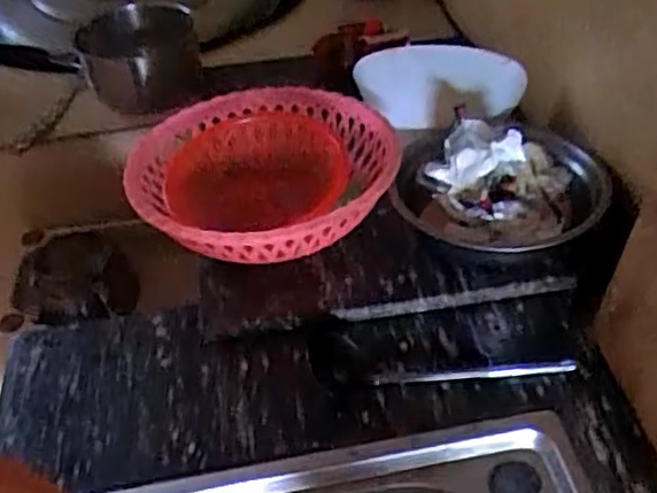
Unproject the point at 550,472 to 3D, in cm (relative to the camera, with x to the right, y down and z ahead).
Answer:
(16.9, 17.2, 56.0)

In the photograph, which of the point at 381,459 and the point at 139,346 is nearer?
the point at 381,459

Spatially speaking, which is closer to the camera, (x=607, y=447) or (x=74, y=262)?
(x=607, y=447)

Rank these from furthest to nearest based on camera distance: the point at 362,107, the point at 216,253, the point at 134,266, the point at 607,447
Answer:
1. the point at 134,266
2. the point at 362,107
3. the point at 216,253
4. the point at 607,447

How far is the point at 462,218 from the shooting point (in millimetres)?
685

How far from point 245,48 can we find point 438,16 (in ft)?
1.035

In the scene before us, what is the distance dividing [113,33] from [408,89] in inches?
19.83

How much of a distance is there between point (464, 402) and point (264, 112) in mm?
366

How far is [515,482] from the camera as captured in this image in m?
0.569

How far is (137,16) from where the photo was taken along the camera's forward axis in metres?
1.034

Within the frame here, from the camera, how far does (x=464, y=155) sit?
0.691 m

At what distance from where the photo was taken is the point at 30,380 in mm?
662

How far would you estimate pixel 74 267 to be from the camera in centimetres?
102.7

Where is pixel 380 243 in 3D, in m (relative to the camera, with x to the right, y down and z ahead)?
(0.049, -0.003, 0.685)

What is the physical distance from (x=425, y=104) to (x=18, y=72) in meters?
0.614

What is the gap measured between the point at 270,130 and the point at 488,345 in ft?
1.052

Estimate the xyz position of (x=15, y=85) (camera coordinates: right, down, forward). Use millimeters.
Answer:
(-445, -229, 1064)

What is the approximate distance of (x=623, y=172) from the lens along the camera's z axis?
0.606 metres

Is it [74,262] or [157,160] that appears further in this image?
[74,262]

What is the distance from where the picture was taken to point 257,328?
0.668 meters

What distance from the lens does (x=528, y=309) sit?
2.188 feet

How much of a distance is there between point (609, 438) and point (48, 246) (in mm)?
769

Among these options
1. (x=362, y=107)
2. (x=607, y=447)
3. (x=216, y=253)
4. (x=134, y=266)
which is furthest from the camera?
(x=134, y=266)
